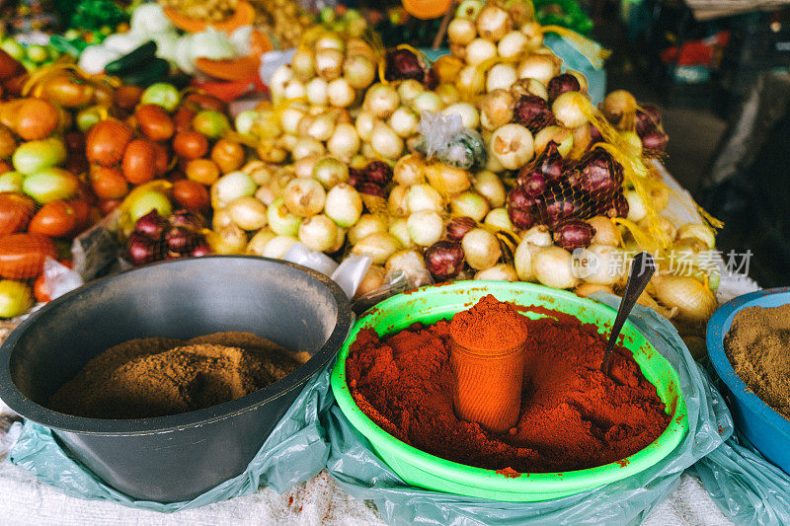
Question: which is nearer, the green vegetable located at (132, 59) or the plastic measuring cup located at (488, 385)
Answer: Pretty sure it's the plastic measuring cup.

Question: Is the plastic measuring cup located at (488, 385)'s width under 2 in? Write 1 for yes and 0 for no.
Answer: 0

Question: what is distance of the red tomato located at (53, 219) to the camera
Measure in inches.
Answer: I'd estimate 38 in.

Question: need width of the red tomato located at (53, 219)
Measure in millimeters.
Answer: 61 mm, roughly.

